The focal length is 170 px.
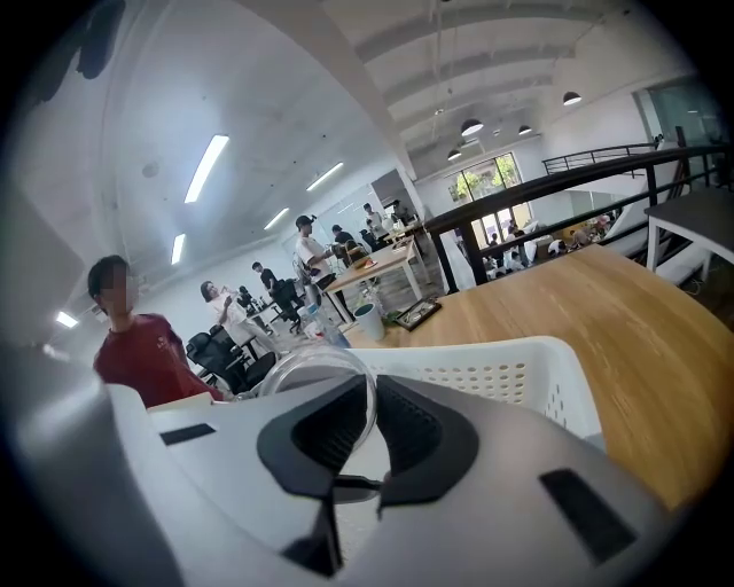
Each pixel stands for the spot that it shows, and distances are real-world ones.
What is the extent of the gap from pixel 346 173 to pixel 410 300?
4383 millimetres

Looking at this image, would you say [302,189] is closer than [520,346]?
No

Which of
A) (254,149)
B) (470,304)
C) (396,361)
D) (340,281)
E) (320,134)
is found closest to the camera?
(396,361)

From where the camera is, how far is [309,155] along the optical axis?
3673mm

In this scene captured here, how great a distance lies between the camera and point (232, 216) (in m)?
4.203

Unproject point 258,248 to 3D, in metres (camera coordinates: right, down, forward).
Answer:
(-3.962, -1.525, 5.414)

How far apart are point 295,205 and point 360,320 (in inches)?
237.52

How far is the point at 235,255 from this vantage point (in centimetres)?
477.2

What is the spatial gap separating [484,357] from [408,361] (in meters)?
0.081

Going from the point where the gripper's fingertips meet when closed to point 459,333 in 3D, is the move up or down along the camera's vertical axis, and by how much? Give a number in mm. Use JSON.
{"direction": "down", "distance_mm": 62}

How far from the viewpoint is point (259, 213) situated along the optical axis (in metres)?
5.098

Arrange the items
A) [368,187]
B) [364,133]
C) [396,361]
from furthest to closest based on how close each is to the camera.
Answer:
[368,187] > [364,133] > [396,361]

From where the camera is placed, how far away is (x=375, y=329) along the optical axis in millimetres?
577

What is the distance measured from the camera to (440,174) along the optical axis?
5080mm

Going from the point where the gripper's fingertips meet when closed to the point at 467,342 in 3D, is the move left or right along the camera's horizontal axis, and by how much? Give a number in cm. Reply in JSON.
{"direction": "right", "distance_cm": 25.1}

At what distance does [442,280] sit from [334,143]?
430.6 centimetres

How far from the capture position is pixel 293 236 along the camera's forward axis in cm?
571.1

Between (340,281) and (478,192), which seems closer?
(340,281)

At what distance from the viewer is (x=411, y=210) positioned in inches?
191.82

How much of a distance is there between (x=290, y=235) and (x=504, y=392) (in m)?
6.657

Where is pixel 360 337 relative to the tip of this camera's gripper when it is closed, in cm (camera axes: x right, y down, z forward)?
(-3.4, 12.8, 55.7)

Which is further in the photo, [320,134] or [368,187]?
[368,187]

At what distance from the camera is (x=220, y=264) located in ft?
14.382

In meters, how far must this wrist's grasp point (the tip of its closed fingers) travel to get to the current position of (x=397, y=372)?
0.116

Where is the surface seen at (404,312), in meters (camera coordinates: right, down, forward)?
(0.126, 0.080, 0.653)

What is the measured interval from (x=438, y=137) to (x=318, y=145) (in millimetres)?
3971

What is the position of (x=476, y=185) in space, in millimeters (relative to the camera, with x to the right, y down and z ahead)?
(3589, -3627, 4854)
